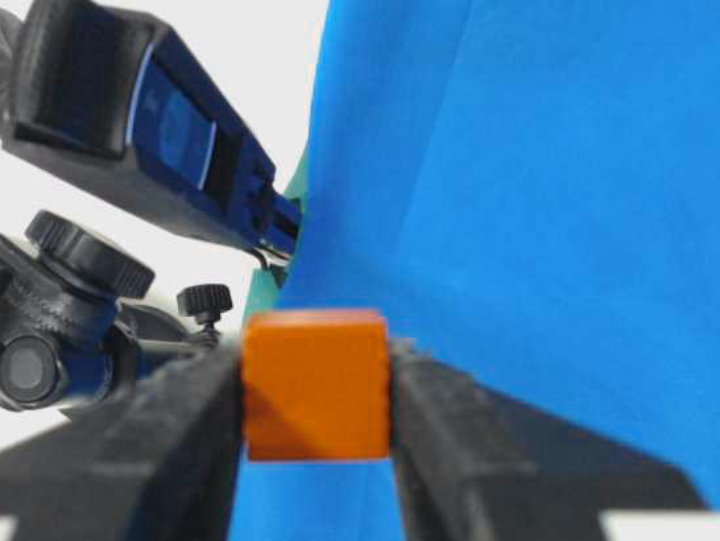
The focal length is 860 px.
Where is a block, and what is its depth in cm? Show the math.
Position in the image: (315, 385)
Edges: (244, 385), (388, 385)
Apparent size = 388 − 244 = 144 px
Physical size ≈ 2.2 cm
Depth = focal length × physical size ÷ apparent size = 860 × 2.2 ÷ 144 = 13.1 cm
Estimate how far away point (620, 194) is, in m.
0.384
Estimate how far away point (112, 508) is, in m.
0.084
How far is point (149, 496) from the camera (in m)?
0.091
